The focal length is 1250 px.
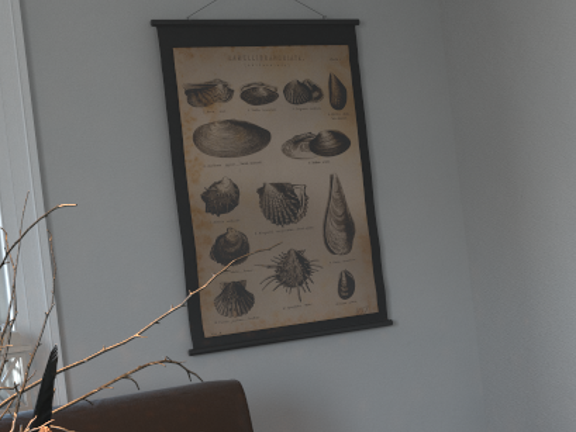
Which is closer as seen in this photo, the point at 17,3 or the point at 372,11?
the point at 17,3

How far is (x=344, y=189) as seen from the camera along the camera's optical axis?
455 centimetres

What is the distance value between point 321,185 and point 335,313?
1.52 feet

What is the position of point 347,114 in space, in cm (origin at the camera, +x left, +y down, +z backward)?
(-22, -37, -458)

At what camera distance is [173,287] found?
14.1ft

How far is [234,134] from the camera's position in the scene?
4385 mm

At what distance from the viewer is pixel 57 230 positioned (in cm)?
415

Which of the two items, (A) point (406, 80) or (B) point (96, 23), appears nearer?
(B) point (96, 23)

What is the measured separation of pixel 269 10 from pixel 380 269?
1014 millimetres

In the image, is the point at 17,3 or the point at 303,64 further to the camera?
the point at 303,64

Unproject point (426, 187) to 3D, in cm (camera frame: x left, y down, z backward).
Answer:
(-53, -11, -474)

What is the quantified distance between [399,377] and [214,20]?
1.46m

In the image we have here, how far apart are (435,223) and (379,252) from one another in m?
0.29

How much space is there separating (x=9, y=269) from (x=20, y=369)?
341 millimetres

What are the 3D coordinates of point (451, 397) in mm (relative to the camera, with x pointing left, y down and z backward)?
(-622, 694, -4718)

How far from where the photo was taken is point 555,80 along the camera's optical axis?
13.8ft

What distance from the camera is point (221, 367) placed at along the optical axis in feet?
14.2

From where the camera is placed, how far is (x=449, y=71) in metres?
4.80

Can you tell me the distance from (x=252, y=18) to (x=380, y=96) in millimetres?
564

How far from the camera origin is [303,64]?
452 cm

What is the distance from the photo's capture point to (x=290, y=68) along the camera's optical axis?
177 inches
